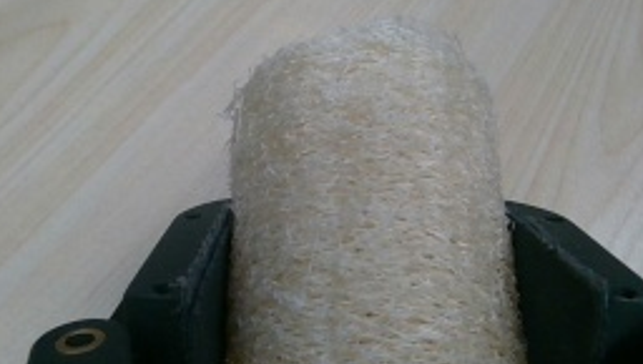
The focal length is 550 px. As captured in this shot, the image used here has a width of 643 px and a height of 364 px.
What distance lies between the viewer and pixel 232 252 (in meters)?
0.083

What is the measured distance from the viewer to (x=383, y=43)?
0.075 m

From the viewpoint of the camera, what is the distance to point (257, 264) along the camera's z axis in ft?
0.234

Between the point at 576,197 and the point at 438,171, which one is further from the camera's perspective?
the point at 576,197

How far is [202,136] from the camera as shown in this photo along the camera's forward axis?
0.161m

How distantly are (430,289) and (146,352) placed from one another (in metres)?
0.036

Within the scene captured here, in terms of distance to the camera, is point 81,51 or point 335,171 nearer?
point 335,171

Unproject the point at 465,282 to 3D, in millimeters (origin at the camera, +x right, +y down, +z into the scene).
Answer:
(18, 12, 66)

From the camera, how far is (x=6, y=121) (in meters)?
0.161

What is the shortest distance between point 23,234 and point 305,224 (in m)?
0.109

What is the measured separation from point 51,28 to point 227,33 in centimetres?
5.7

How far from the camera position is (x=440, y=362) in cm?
6.1

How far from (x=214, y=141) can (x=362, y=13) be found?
69 mm

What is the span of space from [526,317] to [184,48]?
5.37 inches

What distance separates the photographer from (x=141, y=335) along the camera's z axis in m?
0.067

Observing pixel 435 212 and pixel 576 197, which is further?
pixel 576 197

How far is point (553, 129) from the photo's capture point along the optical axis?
0.547ft

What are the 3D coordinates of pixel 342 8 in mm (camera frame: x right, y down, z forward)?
(7, -59, 188)

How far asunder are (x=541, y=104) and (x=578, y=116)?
1.2 cm

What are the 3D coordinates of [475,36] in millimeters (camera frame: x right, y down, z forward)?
(51, -48, 184)

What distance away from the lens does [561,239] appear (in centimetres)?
8.0
